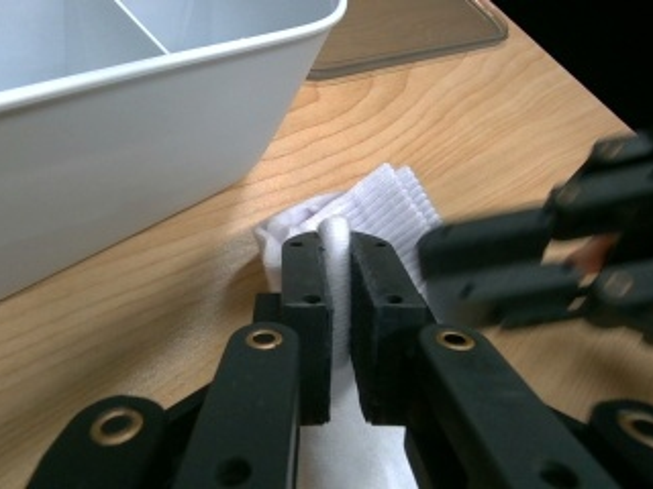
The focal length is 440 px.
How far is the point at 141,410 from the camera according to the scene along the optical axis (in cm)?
5.9

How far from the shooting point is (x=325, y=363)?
8.3 centimetres

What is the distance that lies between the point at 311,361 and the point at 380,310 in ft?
0.052

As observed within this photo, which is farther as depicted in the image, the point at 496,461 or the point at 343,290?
the point at 343,290

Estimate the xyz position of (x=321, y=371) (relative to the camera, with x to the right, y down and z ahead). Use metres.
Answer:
(-0.001, 0.024, 0.083)

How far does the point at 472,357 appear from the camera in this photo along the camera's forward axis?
7.1 cm

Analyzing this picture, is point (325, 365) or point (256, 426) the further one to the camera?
point (325, 365)

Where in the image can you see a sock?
(388, 204)

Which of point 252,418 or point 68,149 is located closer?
point 252,418

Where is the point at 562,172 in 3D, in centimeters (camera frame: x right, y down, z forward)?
(21.3, -6.6, 42.0)

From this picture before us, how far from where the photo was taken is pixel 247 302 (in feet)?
0.751

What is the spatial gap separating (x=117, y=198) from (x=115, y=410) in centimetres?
14.1

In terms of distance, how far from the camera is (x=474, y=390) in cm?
6.2

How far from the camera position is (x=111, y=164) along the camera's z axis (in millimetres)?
157

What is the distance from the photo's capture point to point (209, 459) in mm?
49

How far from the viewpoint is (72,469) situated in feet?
0.160

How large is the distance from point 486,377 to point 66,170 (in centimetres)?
14.3
